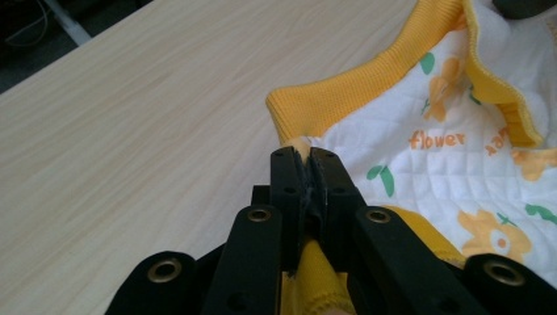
**Estimate the real-world distance between the spot at (82, 244) and the spot at (448, 46). Give it in centimetres. Reply in plain English.**
I'd say 26.3 centimeters.

**the camera and the spot at (57, 53) less than 200 centimeters apart? (yes/no)**
Yes.

**Which has the lower depth value, the spot at (365, 46) or the spot at (490, 20)? Reply in plain English.**
That's the spot at (490, 20).

**Which is further off, the spot at (139, 169) or the spot at (448, 46)? Reply in plain English.**
The spot at (139, 169).

**Could you work out the distance between the spot at (365, 46) and the spot at (139, 169) (centimetres)? Reply in plain English.**
23.4 centimeters

**Distance from camera to the spot at (229, 184): does it exceed 30 centimeters? (yes/no)**
No.

